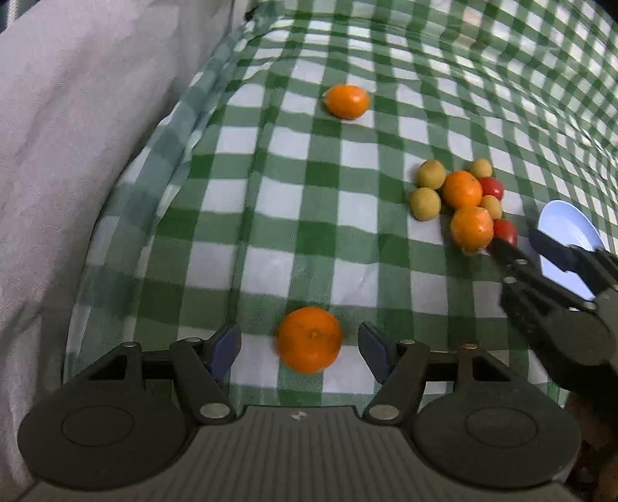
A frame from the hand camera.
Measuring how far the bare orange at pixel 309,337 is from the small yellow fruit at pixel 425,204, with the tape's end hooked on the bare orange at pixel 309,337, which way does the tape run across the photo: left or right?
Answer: right
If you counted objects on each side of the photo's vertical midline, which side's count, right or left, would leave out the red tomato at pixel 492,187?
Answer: left
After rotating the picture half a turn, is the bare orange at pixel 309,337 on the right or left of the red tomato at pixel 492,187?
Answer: right
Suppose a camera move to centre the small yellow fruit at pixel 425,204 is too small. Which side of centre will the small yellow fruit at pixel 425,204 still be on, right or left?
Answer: right
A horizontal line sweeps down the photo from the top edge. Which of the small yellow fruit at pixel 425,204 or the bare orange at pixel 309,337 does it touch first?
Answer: the small yellow fruit
